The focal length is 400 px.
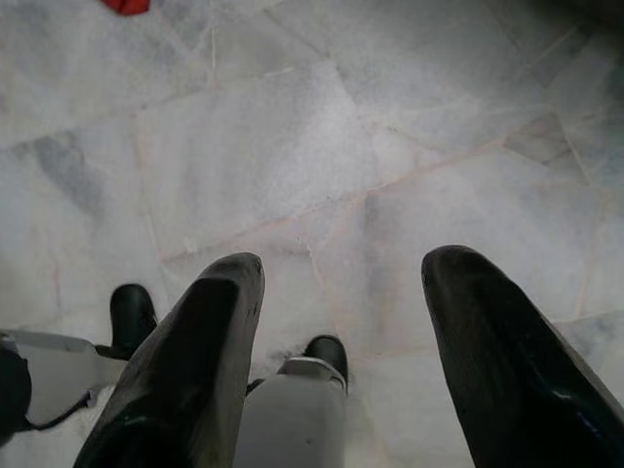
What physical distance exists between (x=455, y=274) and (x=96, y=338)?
0.721m

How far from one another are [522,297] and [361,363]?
1.837 feet

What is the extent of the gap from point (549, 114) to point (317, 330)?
496 mm

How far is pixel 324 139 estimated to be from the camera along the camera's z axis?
670mm

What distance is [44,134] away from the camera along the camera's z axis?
0.723 meters

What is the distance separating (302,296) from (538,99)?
0.486 m

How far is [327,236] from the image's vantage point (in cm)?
63.3

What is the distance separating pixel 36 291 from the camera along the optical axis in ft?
2.251

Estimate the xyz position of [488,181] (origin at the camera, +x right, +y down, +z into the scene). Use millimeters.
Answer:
(274, -73, 610)

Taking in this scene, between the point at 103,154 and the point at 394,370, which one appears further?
the point at 103,154

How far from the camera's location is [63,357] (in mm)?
403

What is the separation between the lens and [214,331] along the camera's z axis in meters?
0.064

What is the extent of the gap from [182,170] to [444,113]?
0.450 meters

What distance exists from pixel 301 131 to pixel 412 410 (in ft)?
1.561

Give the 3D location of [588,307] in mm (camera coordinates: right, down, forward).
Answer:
(407, 116, 579)

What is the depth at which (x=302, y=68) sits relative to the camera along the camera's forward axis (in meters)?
0.689

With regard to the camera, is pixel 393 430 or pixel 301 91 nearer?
pixel 393 430

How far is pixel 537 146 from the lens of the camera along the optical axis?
2.005 ft

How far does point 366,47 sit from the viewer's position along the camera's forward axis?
2.226 ft

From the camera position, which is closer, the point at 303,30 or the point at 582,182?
the point at 582,182

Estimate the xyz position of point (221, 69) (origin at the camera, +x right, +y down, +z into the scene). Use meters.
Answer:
(-0.161, -0.285, 0.705)
